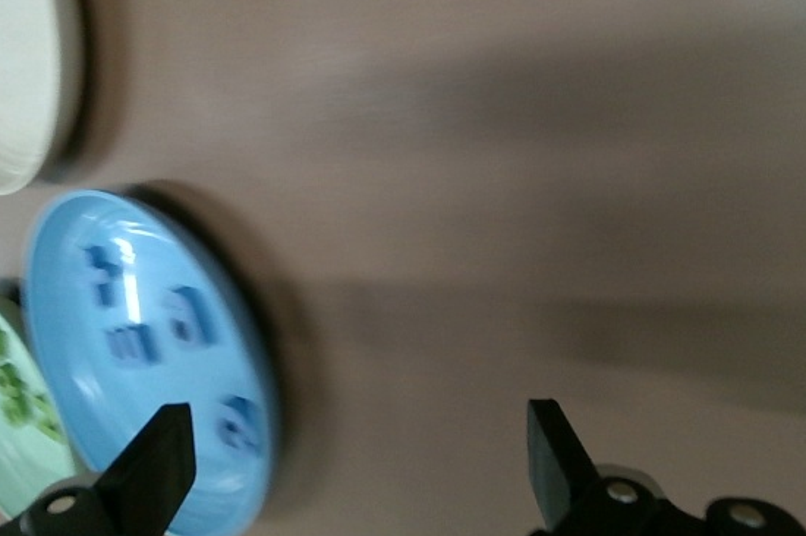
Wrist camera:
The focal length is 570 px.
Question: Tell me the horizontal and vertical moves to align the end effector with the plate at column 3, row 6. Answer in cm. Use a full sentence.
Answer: The sideways and vertical offset from the gripper's axis to the plate at column 3, row 6 is 21.4 cm left and 15.3 cm up.

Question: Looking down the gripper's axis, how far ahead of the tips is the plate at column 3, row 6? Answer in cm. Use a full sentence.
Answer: The axial distance from the jaws to the plate at column 3, row 6 is 17.9 cm.

